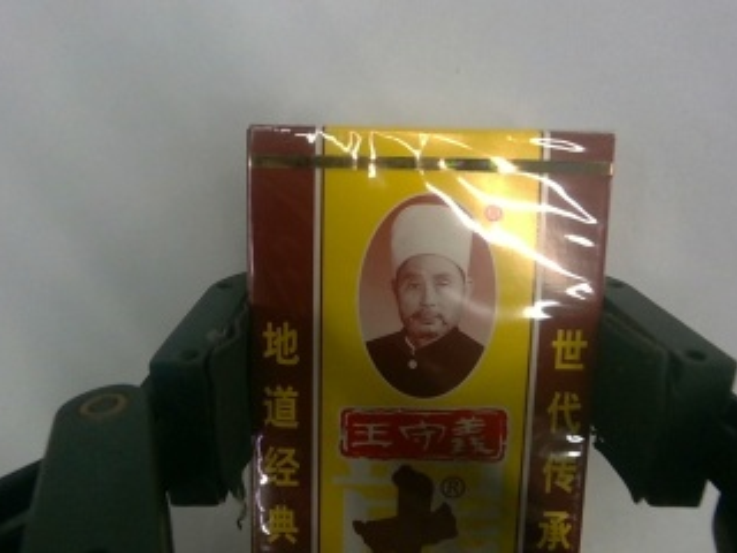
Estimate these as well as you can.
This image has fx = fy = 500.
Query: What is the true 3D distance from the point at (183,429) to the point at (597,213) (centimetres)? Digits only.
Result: 6.5
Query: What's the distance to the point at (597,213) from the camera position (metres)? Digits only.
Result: 0.071
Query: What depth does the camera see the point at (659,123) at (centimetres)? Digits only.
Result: 10.1
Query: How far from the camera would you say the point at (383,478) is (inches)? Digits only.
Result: 3.1
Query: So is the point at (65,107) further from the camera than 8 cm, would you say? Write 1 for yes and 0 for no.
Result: 1
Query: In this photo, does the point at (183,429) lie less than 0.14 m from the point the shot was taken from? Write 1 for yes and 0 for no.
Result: 1
